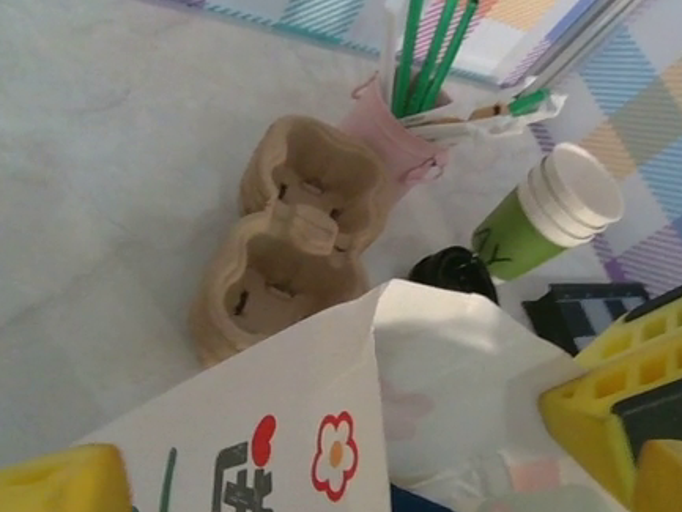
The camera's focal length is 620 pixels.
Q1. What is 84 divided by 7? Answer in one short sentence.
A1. 84 divided by 7 is 12.

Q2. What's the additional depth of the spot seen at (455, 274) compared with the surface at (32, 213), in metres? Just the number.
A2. 0.135

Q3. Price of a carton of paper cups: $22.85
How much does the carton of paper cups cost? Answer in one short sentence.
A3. The carton of paper cups costs $22.85.

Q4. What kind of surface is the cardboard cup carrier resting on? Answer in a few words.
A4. A pale, flat surface

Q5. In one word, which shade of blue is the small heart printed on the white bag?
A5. Red

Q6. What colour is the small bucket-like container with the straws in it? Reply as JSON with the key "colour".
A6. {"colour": "pink"}

